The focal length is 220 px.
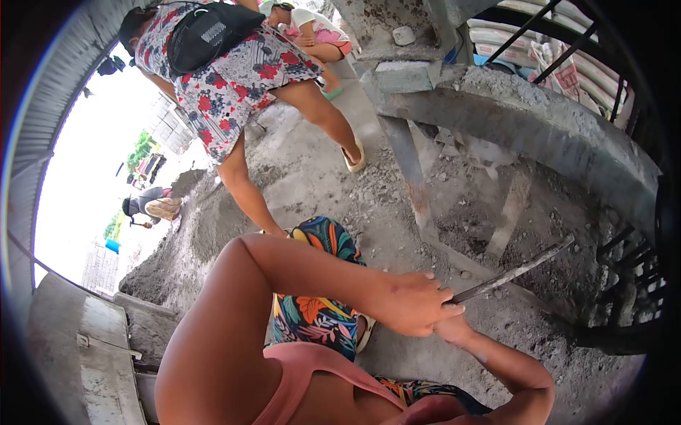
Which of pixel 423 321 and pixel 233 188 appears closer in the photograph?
pixel 423 321

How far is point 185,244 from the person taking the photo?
1530 mm

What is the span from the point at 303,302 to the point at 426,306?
19.3 cm

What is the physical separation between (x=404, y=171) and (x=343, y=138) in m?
0.425

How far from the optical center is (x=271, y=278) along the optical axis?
0.891 feet

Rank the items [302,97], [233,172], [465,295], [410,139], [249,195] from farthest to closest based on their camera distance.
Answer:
[249,195] → [233,172] → [302,97] → [410,139] → [465,295]

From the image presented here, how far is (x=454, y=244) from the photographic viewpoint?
592 mm

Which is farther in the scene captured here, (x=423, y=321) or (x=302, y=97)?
(x=302, y=97)

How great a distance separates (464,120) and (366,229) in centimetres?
64.7

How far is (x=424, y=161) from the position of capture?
1.717 feet

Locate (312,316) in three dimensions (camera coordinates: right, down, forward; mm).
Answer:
(-45, 154, 341)

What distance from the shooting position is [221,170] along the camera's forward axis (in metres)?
0.600

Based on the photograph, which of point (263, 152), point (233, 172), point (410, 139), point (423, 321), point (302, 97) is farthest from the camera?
point (263, 152)

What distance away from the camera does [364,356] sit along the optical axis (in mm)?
594

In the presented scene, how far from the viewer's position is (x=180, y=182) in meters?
1.077

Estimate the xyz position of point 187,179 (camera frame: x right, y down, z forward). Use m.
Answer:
(-0.914, -0.272, 1.061)

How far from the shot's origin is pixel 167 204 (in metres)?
1.671

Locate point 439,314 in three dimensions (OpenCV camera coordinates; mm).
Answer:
(132, 118, 248)

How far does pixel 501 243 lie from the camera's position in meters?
0.466

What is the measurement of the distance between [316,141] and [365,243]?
0.716 m

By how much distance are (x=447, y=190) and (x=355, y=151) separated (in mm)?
412

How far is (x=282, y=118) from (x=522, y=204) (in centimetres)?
171.5
